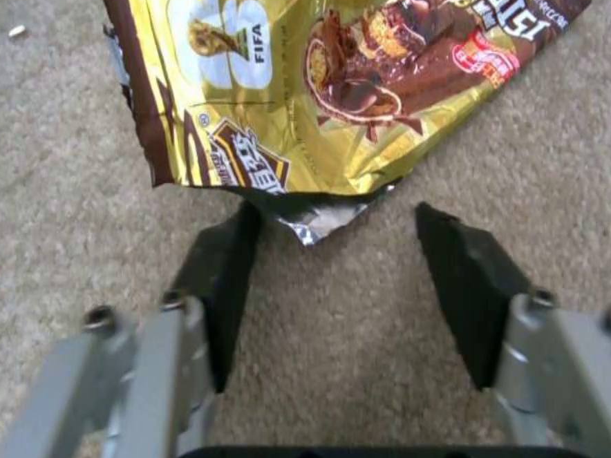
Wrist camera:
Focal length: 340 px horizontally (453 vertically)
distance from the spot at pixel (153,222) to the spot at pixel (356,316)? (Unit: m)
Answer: Approx. 0.083 m
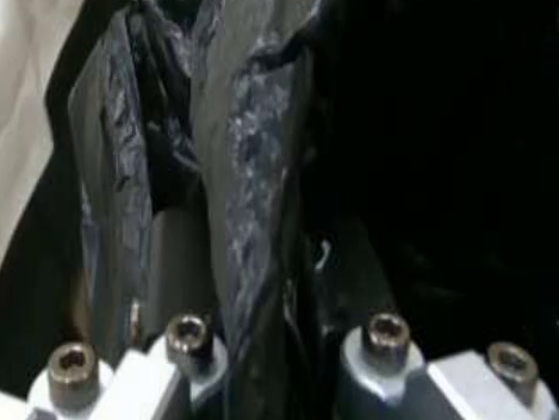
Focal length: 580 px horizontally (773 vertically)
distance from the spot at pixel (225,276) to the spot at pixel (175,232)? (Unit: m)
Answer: Approx. 0.023 m
